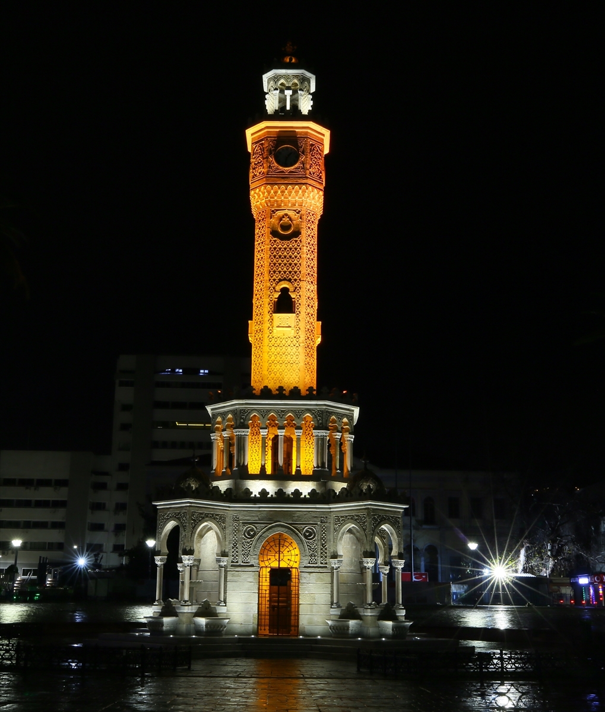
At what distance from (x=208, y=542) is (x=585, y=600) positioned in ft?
113

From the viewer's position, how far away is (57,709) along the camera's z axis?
14836 millimetres

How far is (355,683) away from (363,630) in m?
8.52

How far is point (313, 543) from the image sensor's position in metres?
29.1

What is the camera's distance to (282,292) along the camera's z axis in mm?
32312

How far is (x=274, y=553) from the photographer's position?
29688 millimetres

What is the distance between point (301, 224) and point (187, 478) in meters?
10.8

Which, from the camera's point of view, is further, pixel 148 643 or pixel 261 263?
pixel 261 263

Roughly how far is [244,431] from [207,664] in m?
9.14

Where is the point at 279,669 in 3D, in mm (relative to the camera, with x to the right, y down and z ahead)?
(-607, 8436, 22516)

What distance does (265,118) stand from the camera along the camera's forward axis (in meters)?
33.4

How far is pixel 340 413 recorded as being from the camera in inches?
1216

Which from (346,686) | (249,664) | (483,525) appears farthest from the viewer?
(483,525)

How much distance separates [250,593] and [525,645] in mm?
9645

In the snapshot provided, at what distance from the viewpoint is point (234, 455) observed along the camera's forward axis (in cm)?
3103

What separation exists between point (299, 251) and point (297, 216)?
1.47 metres

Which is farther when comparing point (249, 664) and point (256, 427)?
point (256, 427)

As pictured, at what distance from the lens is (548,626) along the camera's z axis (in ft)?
112

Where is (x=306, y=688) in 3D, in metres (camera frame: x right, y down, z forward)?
(0.08, 7.36, 18.53)

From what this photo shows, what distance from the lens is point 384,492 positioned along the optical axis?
28891mm

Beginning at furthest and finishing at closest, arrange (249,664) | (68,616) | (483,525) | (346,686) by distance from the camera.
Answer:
(483,525) > (68,616) > (249,664) > (346,686)

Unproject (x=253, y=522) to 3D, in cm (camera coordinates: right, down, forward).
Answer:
(-170, 581, 2923)

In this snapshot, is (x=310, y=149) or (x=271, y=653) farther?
(x=310, y=149)
